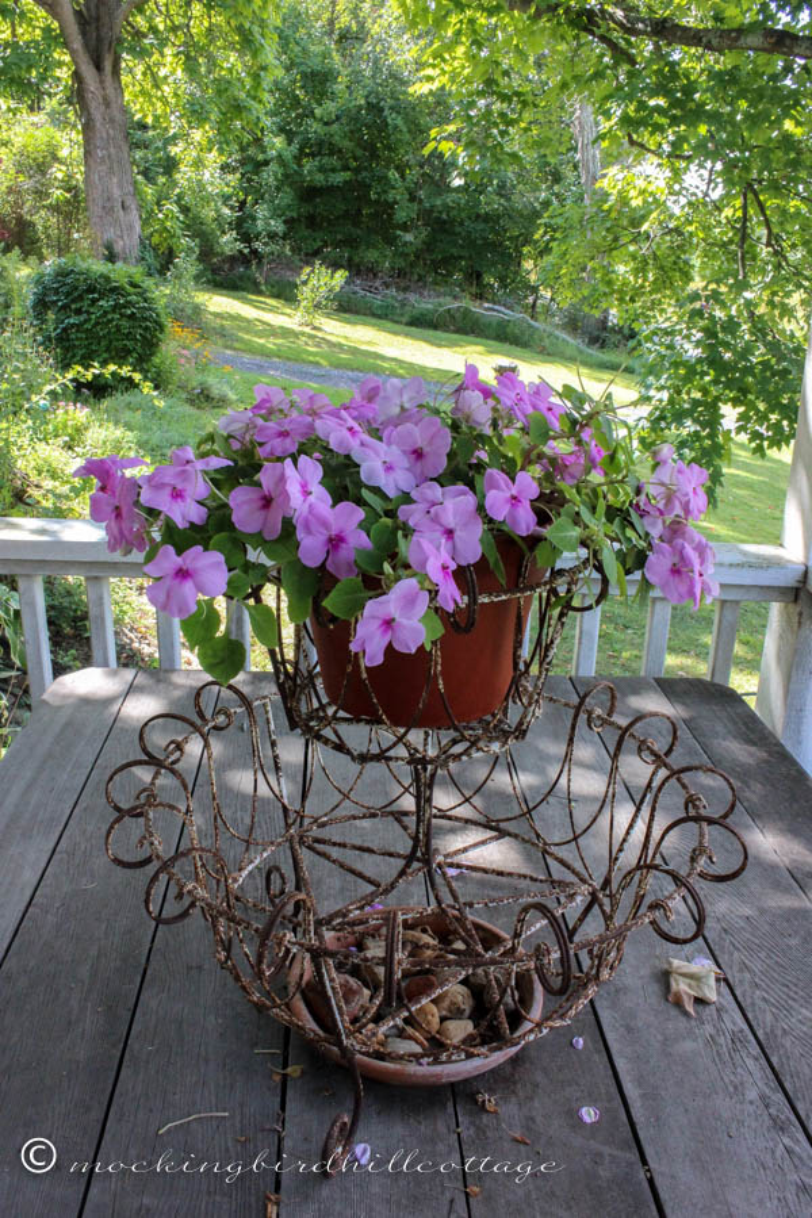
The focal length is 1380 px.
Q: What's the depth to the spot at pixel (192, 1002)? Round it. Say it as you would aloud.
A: one hundred three centimetres
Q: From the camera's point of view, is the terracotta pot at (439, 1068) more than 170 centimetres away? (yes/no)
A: no
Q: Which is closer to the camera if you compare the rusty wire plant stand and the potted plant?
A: the potted plant
